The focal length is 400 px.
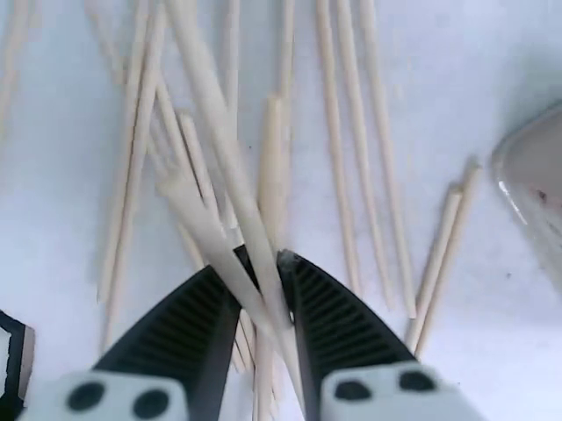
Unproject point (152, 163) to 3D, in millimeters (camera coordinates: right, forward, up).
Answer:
(-58, 188, 20)

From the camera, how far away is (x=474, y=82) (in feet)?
0.581

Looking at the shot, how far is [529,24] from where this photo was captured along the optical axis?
168mm

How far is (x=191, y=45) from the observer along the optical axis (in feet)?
0.557

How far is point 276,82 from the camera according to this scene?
177mm

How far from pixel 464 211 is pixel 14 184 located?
22.2cm

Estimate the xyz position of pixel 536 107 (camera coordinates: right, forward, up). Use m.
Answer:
(0.117, 0.180, 0.044)

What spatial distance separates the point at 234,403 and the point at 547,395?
0.629 ft

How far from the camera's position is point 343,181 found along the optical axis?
193 mm

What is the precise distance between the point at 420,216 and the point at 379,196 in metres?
0.023

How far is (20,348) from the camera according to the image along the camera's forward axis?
0.723ft

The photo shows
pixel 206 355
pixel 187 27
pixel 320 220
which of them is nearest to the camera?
pixel 206 355

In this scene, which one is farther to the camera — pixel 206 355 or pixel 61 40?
pixel 61 40

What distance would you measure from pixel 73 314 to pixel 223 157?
13.0cm

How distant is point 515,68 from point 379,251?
0.339ft

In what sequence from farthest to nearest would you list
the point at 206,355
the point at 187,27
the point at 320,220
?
the point at 320,220 → the point at 187,27 → the point at 206,355

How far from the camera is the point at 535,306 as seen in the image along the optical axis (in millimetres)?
217

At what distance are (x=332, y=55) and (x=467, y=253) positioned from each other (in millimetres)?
121

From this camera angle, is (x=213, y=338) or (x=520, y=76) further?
(x=520, y=76)

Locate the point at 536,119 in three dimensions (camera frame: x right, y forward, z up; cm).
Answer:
(11.8, 18.1, 3.9)

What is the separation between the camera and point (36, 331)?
23.1 cm

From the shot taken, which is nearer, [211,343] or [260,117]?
[211,343]

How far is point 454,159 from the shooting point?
18.9 centimetres
